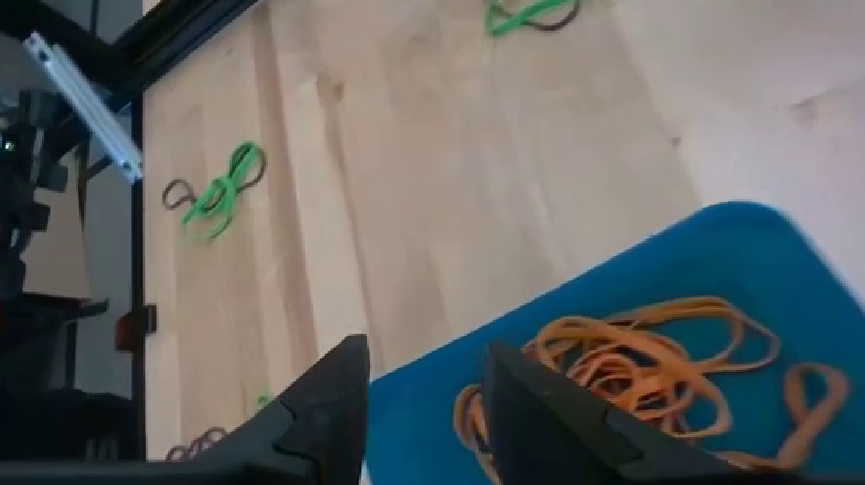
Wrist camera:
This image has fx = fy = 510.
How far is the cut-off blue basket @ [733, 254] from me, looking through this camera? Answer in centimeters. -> 19.6 centimetres
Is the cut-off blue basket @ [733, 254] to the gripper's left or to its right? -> Right
